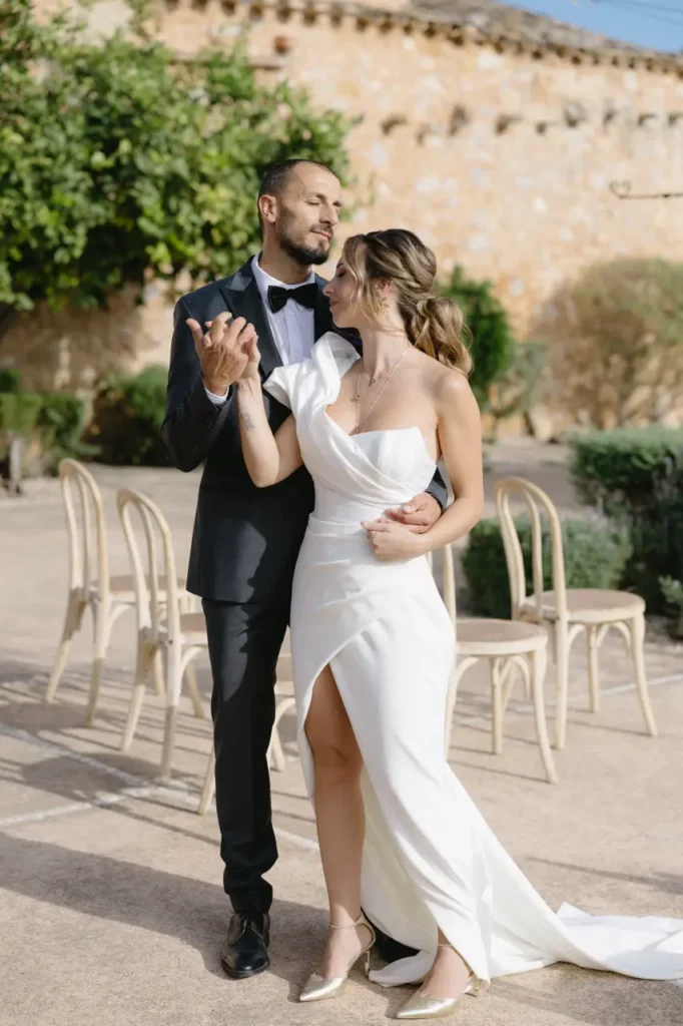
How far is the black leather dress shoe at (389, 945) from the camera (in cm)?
307.8
